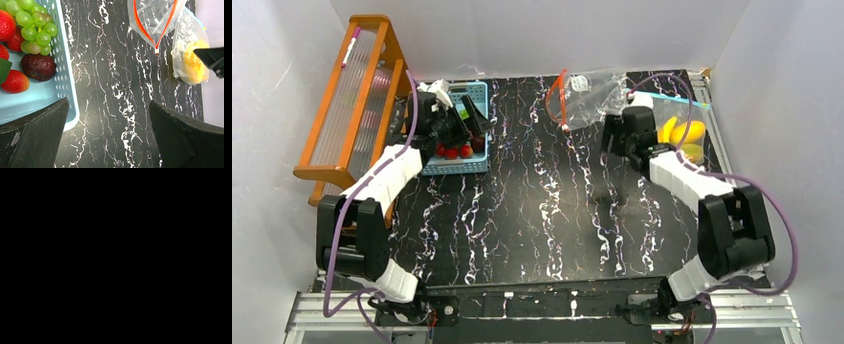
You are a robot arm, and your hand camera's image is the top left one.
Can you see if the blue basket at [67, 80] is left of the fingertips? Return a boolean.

True

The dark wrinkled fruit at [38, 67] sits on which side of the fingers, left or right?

Left.

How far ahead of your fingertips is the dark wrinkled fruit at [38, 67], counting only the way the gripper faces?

Around 6.5cm forward.

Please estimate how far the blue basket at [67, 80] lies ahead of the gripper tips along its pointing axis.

5.4cm or so.

